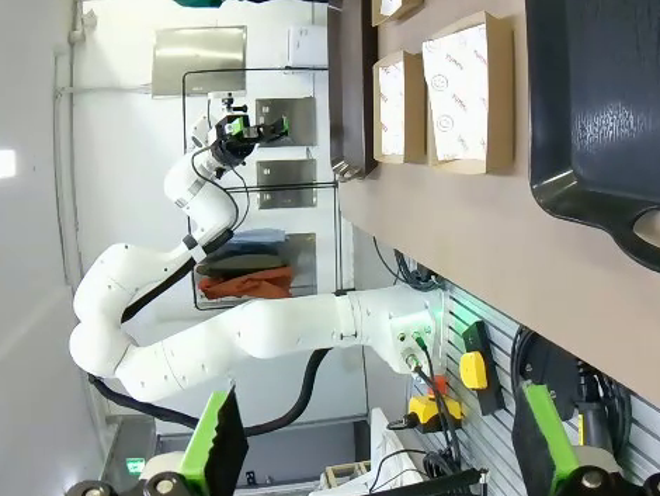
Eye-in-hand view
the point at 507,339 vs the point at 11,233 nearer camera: The point at 507,339
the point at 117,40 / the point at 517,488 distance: 4.47 metres
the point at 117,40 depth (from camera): 3.94 metres
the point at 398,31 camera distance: 0.69 metres
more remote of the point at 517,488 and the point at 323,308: The point at 323,308
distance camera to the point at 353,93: 0.92 metres
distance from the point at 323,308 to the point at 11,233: 2.88 metres
